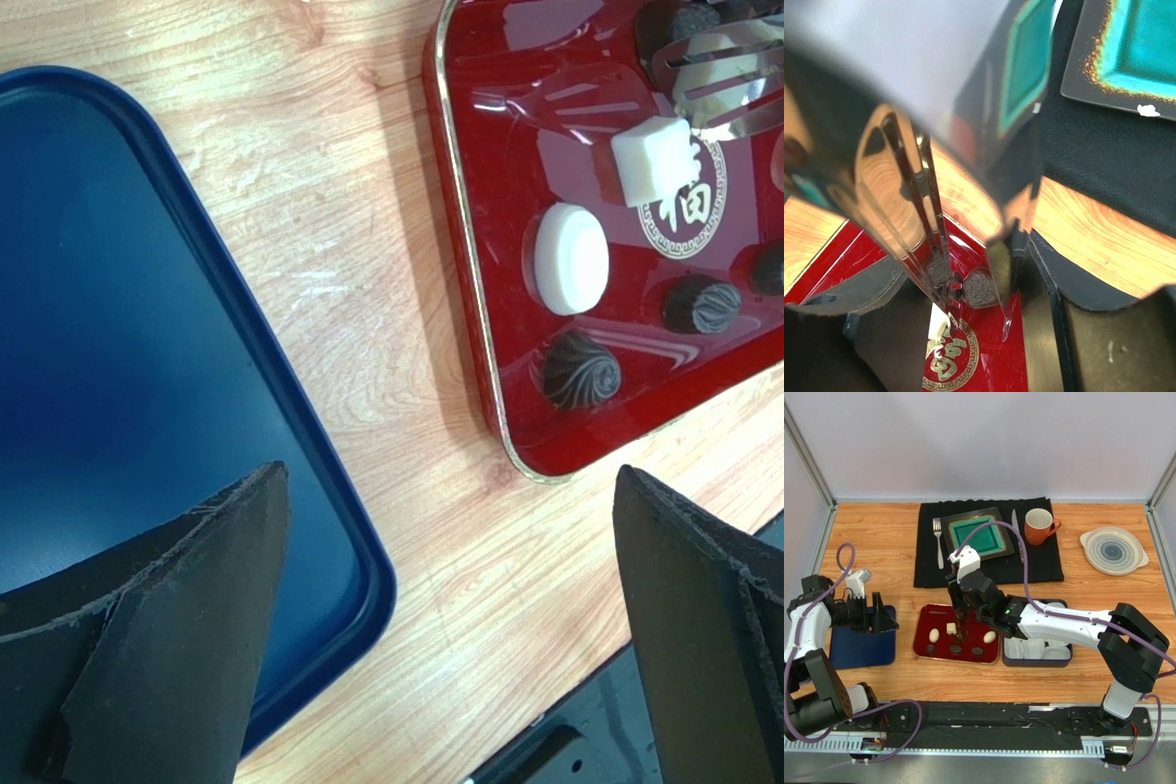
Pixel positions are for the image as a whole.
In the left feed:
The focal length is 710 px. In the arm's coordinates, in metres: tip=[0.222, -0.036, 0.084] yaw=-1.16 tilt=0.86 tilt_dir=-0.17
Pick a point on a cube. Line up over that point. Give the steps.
Cube: at (653, 159)
Going straight down, the gripper lands at: (318, 422)
Offset right in the image ≈ 0.128 m
Offset up in the image ≈ 0.085 m
Image right, in the arm's axes = (cos(yaw), sin(yaw)) = (cos(-1.16), sin(-1.16)) = (0.399, -0.917)
Image up, in the arm's axes = (-sin(yaw), cos(yaw)) = (0.917, 0.399)
Move = offset right * image right + offset up * image up = 0.128 * (0.399, -0.917) + 0.085 * (0.917, 0.399) = (0.129, -0.083) m
New position = tip + move = (0.222, -0.036) + (0.129, -0.083) = (0.351, -0.119) m
Length of the move = sqrt(0.129^2 + (-0.083)^2) = 0.153 m
Already lined up (within 0.02 m)? 0.153 >= 0.02, so no
